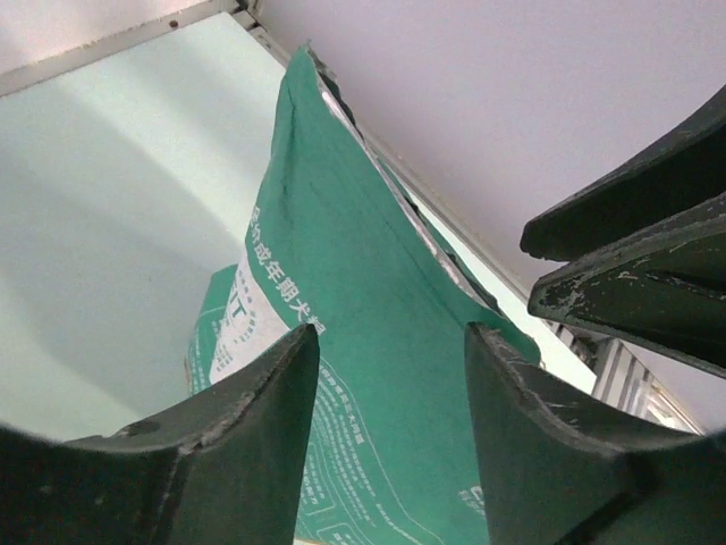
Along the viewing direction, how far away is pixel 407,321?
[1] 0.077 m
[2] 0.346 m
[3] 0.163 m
[3]
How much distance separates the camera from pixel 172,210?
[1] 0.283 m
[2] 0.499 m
[2]
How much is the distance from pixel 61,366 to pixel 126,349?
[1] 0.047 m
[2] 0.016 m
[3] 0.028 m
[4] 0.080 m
[1]
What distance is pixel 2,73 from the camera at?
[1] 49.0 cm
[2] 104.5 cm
[1]
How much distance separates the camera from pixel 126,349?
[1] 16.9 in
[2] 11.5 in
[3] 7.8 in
[1]
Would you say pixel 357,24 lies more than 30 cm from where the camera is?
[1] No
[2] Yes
[2]
